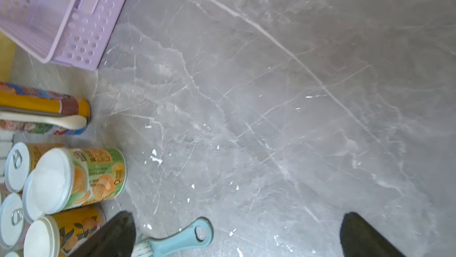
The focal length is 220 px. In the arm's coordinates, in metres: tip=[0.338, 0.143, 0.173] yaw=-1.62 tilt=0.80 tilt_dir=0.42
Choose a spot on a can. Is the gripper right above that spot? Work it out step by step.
Can: at (79, 177)
Spot straight below the gripper: (297, 182)
Gap right in the image ~ -0.263 m
Gap up in the image ~ -0.002 m
Image right, in the arm's axes = (cos(yaw), sin(yaw)) = (cos(-1.62), sin(-1.62)) = (-0.049, -0.999)
Image up, in the arm's axes = (-sin(yaw), cos(yaw)) = (0.999, -0.049)
Move = gap right * image right + gap up * image up = -0.263 * (-0.049, -0.999) + (-0.002) * (0.999, -0.049) = (0.011, 0.263) m
Target = tip + move = (0.338, 0.143) + (0.011, 0.263) = (0.349, 0.406) m
Length of the move = sqrt(0.011**2 + 0.263**2) = 0.263 m
Lined up (within 0.02 m)? 0.263 >= 0.02, so no
